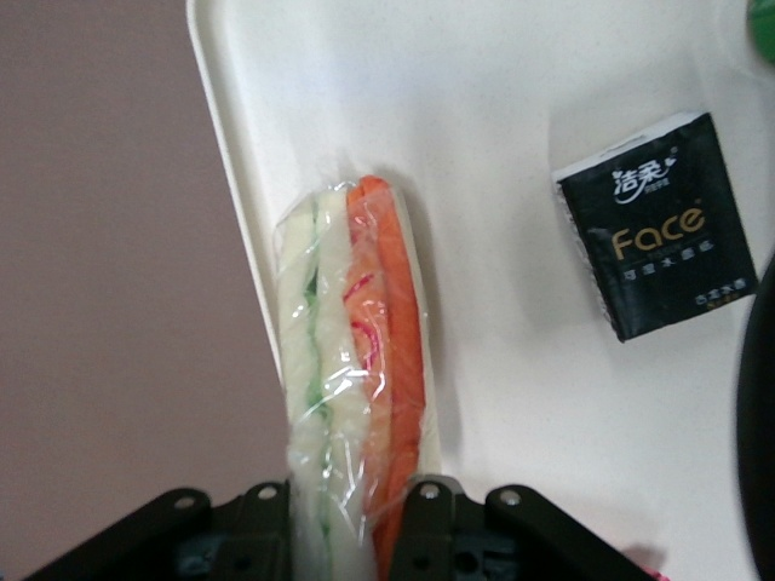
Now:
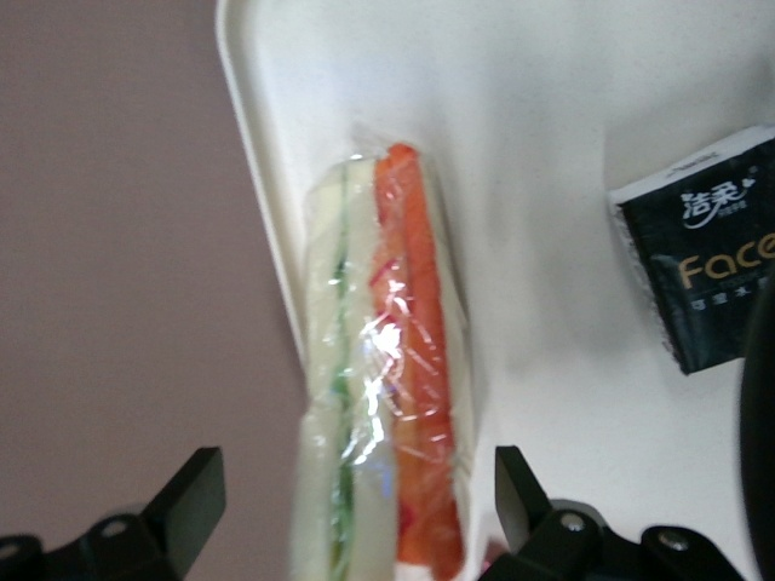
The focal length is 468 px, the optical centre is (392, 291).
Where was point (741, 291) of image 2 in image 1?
[667, 261]
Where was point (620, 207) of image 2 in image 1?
[560, 184]
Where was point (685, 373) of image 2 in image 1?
[622, 340]
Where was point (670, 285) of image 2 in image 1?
[605, 256]
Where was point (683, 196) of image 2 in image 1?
[614, 174]
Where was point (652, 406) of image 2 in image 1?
[596, 376]
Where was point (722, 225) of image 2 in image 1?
[648, 201]
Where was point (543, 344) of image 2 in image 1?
[495, 317]
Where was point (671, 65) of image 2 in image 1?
[607, 56]
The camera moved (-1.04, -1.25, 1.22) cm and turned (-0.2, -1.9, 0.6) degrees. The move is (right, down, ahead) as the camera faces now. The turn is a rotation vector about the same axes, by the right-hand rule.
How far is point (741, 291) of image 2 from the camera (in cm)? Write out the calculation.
In image 1: (667, 261)
Lens distortion: small
With the camera's turn undone = (667, 261) rotated by (0.2, 1.9, -0.6) degrees = (688, 256)
Parallax in x = 688 - 741 = -53 px
Pixels from centre = 688 - 392 = 296 px
Depth = (focal length * move right - pixels from centre * move ahead) / parallax = (468 * (-1.04) - 296 * 1.22) / (-53) = (-486.72 - 361.12) / (-53) = -847.84 / (-53) = 16.0 cm
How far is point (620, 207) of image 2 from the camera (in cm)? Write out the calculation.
In image 1: (560, 184)
Lens distortion: small
With the camera's turn undone = (560, 184) rotated by (0.2, 1.9, -0.6) degrees = (577, 179)
Parallax in x = 577 - 620 = -43 px
Pixels from centre = 577 - 392 = 185 px
Depth = (focal length * move right - pixels from centre * move ahead) / parallax = (468 * (-1.04) - 185 * 1.22) / (-43) = (-486.72 - 225.7) / (-43) = -712.42 / (-43) = 16.6 cm
